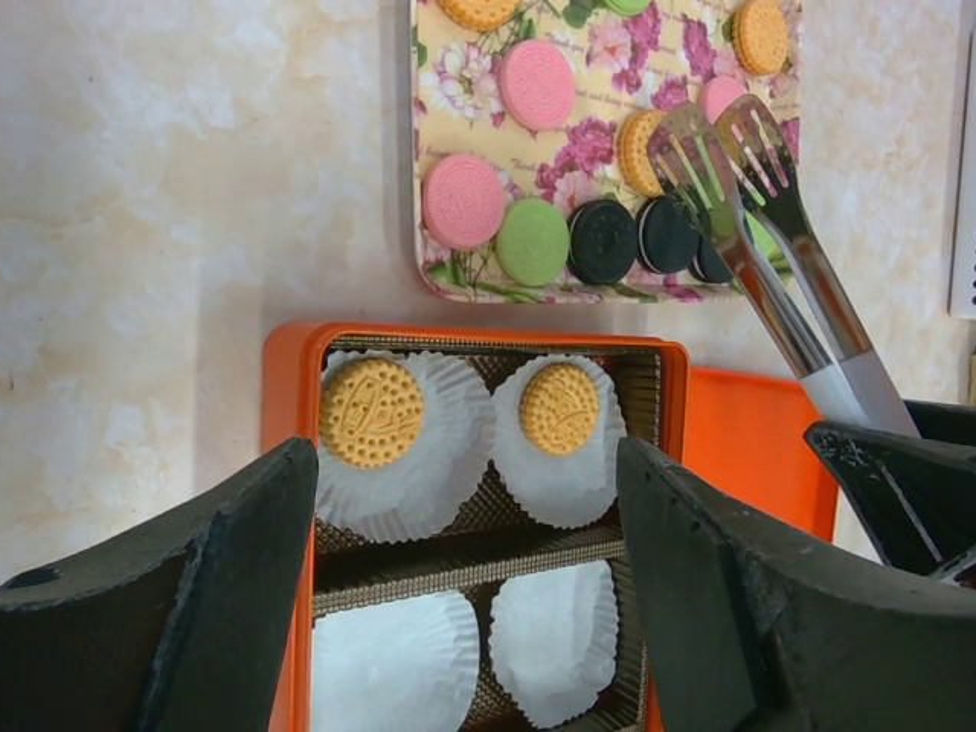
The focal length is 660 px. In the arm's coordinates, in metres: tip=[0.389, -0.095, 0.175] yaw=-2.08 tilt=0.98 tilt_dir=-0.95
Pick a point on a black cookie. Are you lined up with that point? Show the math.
Black cookie: pixel (603, 227)
Spot straight below the gripper: (306, 414)
Offset right in the image ≈ 0.174 m
Offset up in the image ≈ 0.090 m
Image right, in the arm's axes = (cos(yaw), sin(yaw)) = (cos(-2.08), sin(-2.08)) = (-0.487, -0.873)
Image up, in the arm's axes = (-sin(yaw), cos(yaw)) = (0.873, -0.487)
Move = offset right × image right + offset up × image up = 0.174 × (-0.487, -0.873) + 0.090 × (0.873, -0.487) = (-0.006, -0.196) m
New position = tip + move = (0.389, -0.095) + (-0.006, -0.196) = (0.383, -0.291) m
Distance to move = √((-0.006)² + (-0.196)²) = 0.196 m
Lined up (within 0.02 m)? 0.196 ≥ 0.02, so no
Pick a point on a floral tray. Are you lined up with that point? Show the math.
Floral tray: pixel (644, 57)
Spot straight below the gripper: (306, 414)
Offset right in the image ≈ 0.212 m
Offset up in the image ≈ 0.194 m
Image right, in the arm's axes = (cos(yaw), sin(yaw)) = (cos(-2.08), sin(-2.08)) = (-0.487, -0.873)
Image up, in the arm's axes = (-sin(yaw), cos(yaw)) = (0.873, -0.487)
Move = offset right × image right + offset up × image up = 0.212 × (-0.487, -0.873) + 0.194 × (0.873, -0.487) = (0.066, -0.280) m
New position = tip + move = (0.389, -0.095) + (0.066, -0.280) = (0.455, -0.375) m
Distance to move = √(0.066² + (-0.280)²) = 0.288 m
Lined up (within 0.02 m)? 0.288 ≥ 0.02, so no
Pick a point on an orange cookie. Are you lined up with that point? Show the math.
Orange cookie: pixel (751, 49)
Spot straight below the gripper: (306, 414)
Offset right in the image ≈ 0.299 m
Offset up in the image ≈ 0.217 m
Image right, in the arm's axes = (cos(yaw), sin(yaw)) = (cos(-2.08), sin(-2.08)) = (-0.487, -0.873)
Image up, in the arm's axes = (-sin(yaw), cos(yaw)) = (0.873, -0.487)
Move = offset right × image right + offset up × image up = 0.299 × (-0.487, -0.873) + 0.217 × (0.873, -0.487) = (0.044, -0.367) m
New position = tip + move = (0.389, -0.095) + (0.044, -0.367) = (0.433, -0.462) m
Distance to move = √(0.044² + (-0.367)²) = 0.370 m
Lined up (within 0.02 m)? 0.370 ≥ 0.02, so no
